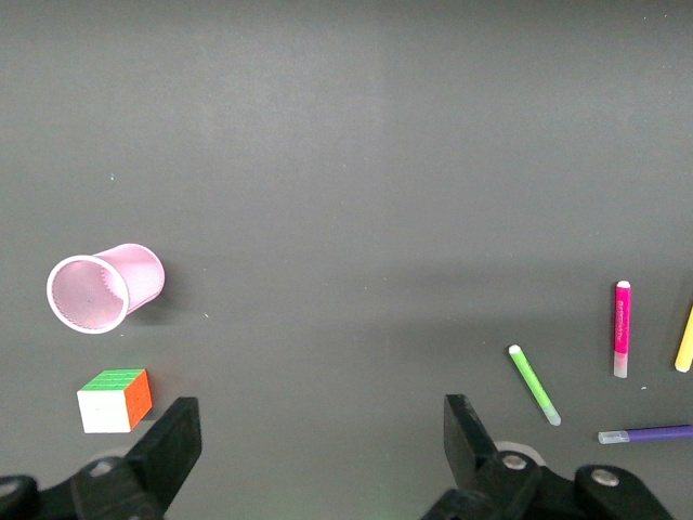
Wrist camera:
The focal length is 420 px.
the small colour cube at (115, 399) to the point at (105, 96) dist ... 37.2 centimetres
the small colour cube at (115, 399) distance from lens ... 52.5 centimetres
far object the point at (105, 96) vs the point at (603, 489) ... the point at (105, 96)
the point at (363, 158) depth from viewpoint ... 50.8 centimetres
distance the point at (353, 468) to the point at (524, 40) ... 60.1 centimetres
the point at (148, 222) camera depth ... 53.4 centimetres
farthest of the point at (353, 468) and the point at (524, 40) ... the point at (353, 468)
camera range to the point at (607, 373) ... 56.4 centimetres
